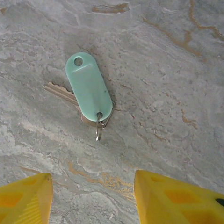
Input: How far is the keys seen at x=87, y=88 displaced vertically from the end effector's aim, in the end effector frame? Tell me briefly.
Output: 1.3 inches up.
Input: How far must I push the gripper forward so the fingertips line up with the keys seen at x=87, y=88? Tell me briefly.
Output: 1.9 inches from the fingertips.
